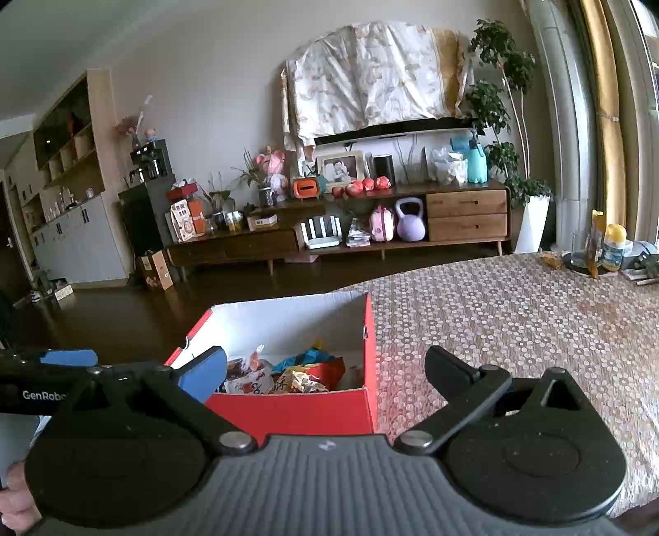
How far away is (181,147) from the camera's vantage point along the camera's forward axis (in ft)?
7.521

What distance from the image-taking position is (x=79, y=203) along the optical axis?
2.532 m

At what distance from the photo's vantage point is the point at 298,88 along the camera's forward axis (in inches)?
70.26

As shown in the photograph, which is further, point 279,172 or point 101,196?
point 101,196

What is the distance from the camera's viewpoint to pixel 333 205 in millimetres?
2048

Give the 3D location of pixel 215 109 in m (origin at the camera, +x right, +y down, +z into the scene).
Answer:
(-0.876, -1.319, 2.080)

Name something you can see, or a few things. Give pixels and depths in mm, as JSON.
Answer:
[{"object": "snack packets", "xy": [288, 374], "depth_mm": 340}, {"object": "patterned cloth", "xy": [515, 313], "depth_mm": 504}]

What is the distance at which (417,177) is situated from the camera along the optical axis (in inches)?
78.14

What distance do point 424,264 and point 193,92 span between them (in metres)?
2.234

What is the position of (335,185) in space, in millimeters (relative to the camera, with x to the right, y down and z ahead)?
(63, -616, 2048)

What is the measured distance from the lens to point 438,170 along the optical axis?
1.692m

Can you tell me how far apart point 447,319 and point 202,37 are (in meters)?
2.684

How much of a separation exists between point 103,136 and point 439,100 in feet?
9.633

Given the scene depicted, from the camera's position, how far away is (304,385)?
323 millimetres

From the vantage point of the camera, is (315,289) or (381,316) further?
(315,289)

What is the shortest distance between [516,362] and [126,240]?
3.192 m

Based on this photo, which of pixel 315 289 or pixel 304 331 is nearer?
pixel 304 331

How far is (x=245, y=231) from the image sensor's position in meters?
2.114
